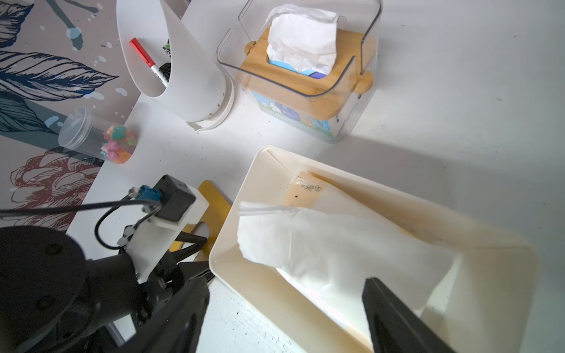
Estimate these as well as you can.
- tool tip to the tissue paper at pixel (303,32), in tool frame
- 1.9 cm right, 12.0 cm up and 18.9 cm forward.
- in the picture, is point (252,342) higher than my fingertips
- No.
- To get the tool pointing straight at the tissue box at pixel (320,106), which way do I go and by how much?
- 4.1 cm right and 5.2 cm up.
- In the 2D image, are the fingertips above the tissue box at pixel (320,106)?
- No.
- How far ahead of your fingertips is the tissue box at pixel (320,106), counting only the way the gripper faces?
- About 17.2 cm.
